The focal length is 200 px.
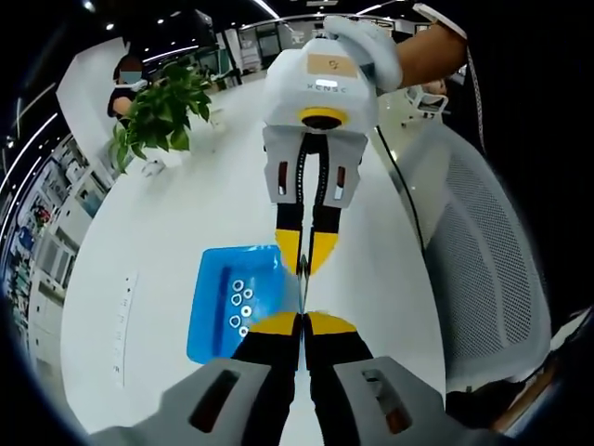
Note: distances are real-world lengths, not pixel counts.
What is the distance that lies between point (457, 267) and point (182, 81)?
794mm

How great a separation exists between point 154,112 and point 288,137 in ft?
1.574

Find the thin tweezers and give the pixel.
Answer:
(302, 292)

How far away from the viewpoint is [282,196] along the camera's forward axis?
158 millimetres

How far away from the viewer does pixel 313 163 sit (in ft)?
1.449

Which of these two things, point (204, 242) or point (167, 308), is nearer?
point (167, 308)

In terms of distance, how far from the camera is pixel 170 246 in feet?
1.159

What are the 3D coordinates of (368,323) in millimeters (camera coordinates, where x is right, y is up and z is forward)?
(90, -134, 227)

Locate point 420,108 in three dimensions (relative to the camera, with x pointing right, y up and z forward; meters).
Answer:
(1.265, 1.214, 1.514)

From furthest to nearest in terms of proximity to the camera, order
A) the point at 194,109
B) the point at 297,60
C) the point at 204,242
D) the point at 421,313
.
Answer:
1. the point at 194,109
2. the point at 204,242
3. the point at 421,313
4. the point at 297,60

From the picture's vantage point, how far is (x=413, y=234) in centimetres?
29.5

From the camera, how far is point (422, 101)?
1.432 meters

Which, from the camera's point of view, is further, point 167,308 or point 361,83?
point 167,308

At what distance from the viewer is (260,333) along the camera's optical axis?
0.260 ft

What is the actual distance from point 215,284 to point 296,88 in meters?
0.287

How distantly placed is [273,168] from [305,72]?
87mm

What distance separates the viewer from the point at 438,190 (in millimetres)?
297

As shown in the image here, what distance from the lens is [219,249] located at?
269 mm
